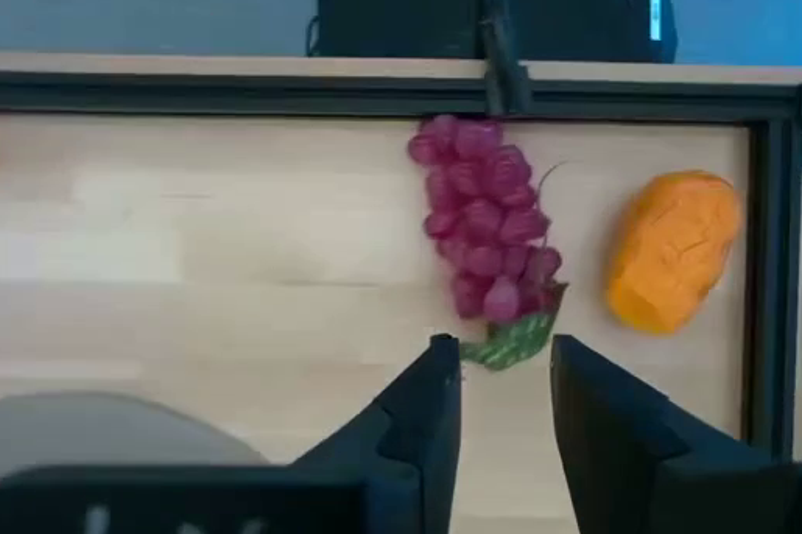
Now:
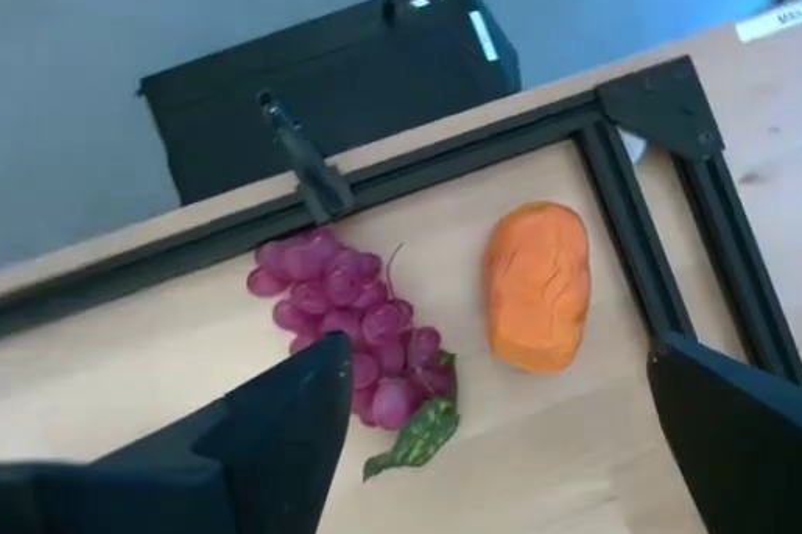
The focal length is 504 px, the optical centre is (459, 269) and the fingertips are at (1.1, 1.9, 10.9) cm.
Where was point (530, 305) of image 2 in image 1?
[664, 262]
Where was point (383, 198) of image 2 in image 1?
[557, 116]
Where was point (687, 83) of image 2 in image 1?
out of view
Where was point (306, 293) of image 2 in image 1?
[465, 172]
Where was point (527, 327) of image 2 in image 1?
[652, 281]
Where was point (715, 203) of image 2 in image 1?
out of view
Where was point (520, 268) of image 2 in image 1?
[668, 225]
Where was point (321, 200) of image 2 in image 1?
[502, 95]
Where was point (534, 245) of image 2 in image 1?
[690, 210]
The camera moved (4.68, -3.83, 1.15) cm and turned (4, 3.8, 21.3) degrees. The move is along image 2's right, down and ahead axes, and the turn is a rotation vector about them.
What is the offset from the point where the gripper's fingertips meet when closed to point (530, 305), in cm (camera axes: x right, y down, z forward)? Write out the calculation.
Same point in image 1: (664, 262)
Lens distortion: small
Corrected for the turn = (664, 262) rotated by (-4, -3.8, -21.3) degrees = (616, 230)
Shift in x = 616 − 530 = 86 px
Pixels from centre = 616 − 459 = 157 px
Depth = (focal length × move right − pixels from centre × move ahead) / shift = (504 × 4.68 − 157 × 1.15) / 86 = (2358.72 − 180.55) / 86 = 2178.17 / 86 = 25.3 cm
Right of the camera = (x − centre x) × depth / focal length = (530 − 459) × 25.3 / 504 = 3.6 cm
Down from the camera = (y − centre y) × depth / focal length = (305 − 269) × 25.3 / 504 = 1.8 cm
Offset = (right, down, depth) − fingertips = (3.6, 1.8, 25.3) − (1.1, 1.9, 10.9) = (2.5, -0.1, 14.4) cm
If I closed now, would that point be between the fingertips? no
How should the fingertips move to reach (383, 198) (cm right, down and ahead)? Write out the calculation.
Same point in image 1: (557, 116)
Lens distortion: small
Corrected for the turn = (557, 116) rotated by (-4, -3.8, -21.3) degrees = (468, 136)
Shift in x = 468 − 383 = 85 px
Pixels from centre = 468 − 459 = 9 px
Depth = (focal length × move right − pixels from centre × move ahead) / shift = (504 × 4.68 − 9 × 1.15) / 85 = (2358.72 − 10.35) / 85 = 2348.37 / 85 = 27.6 cm
Right of the camera = (x − centre x) × depth / focal length = (383 − 459) × 27.6 / 504 = -4.2 cm
Down from the camera = (y − centre y) × depth / focal length = (198 − 269) × 27.6 / 504 = -3.9 cm
Offset = (right, down, depth) − fingertips = (-4.2, -3.9, 27.6) − (1.1, 1.9, 10.9) = (-5.3, -5.8, 16.7) cm
If I closed now, would that point be between the fingertips? no
